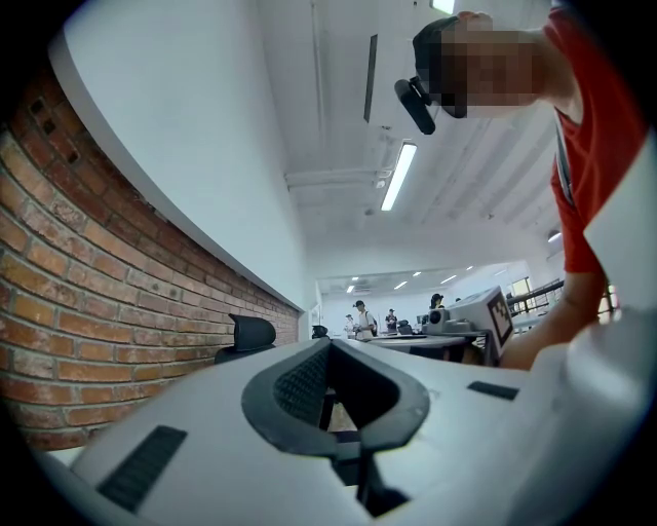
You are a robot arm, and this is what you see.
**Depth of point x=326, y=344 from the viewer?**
~0.10 m

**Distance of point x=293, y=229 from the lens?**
~2.20 m

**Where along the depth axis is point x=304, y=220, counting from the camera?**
~3.07 m

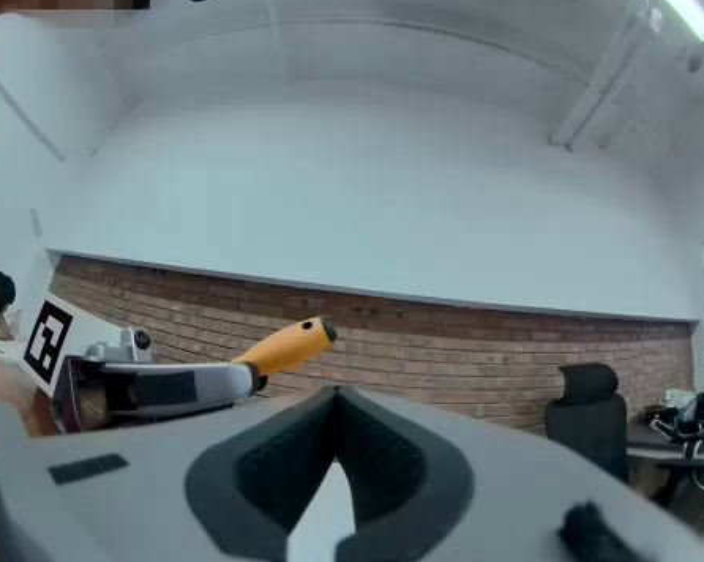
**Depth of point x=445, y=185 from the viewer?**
~1.19 m

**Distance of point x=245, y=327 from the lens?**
~1.04 m

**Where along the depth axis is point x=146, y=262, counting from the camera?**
~0.98 m

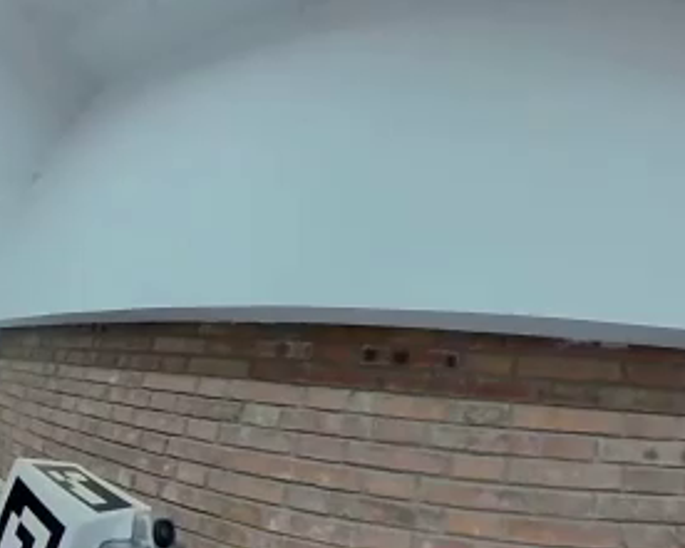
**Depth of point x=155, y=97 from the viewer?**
~1.97 m

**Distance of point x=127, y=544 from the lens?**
~0.17 m

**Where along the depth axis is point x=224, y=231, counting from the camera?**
~1.11 m

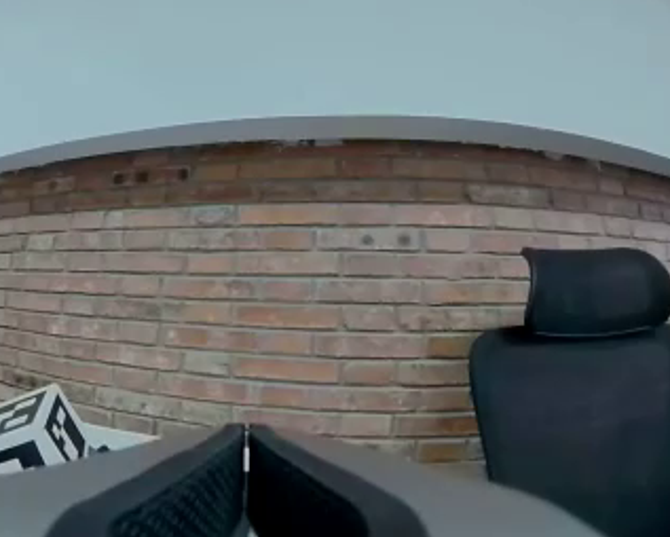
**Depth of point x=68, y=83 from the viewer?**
~0.59 m

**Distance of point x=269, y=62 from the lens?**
~0.63 m

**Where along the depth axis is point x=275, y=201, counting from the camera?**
~0.74 m

